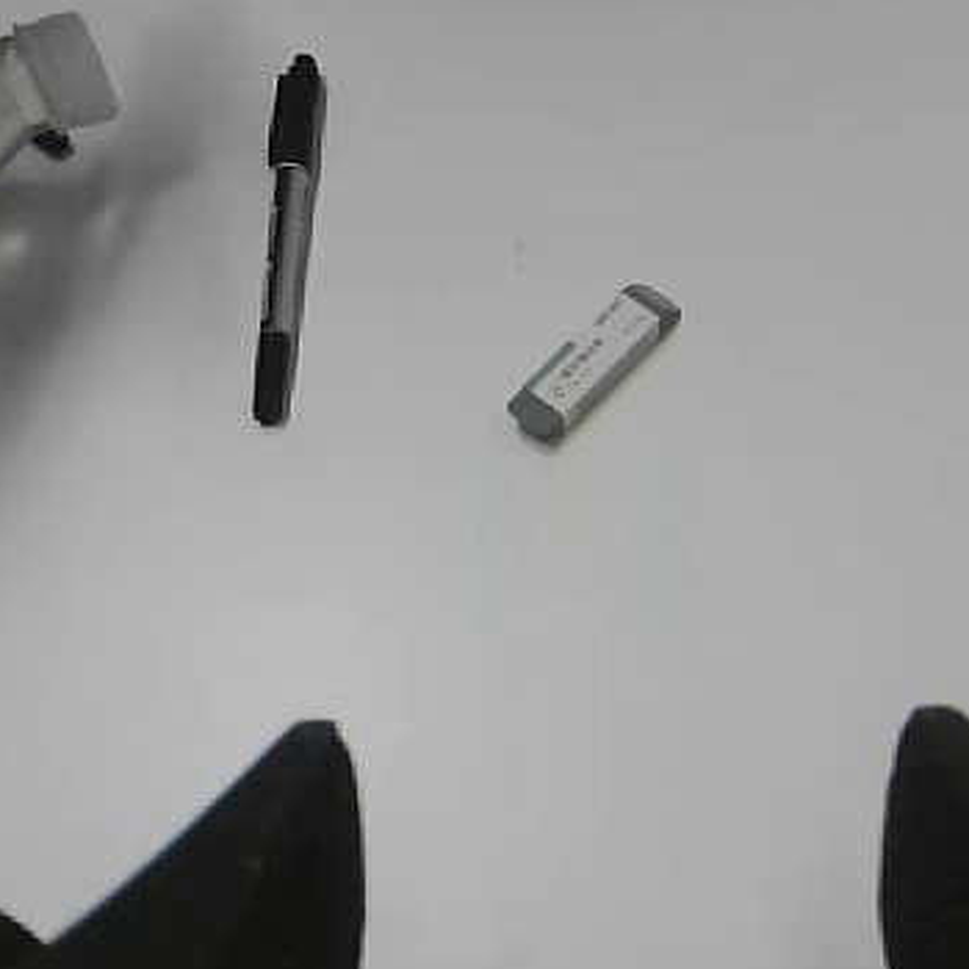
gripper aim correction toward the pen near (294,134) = Left: 3.9 inches / up: 0.4 inches.
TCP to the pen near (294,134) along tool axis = 13.6 inches.
